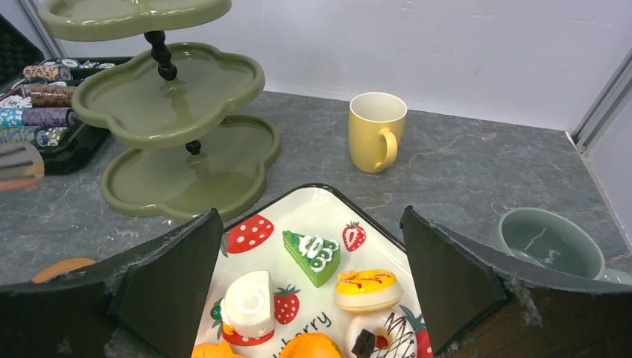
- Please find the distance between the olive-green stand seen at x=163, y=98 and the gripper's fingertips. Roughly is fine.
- That's about 35 cm.
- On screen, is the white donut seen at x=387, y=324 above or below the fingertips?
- In the image, the white donut seen at x=387, y=324 is below the fingertips.
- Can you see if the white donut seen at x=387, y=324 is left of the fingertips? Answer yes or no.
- No.
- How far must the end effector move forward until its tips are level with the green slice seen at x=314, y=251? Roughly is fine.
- 8 cm.
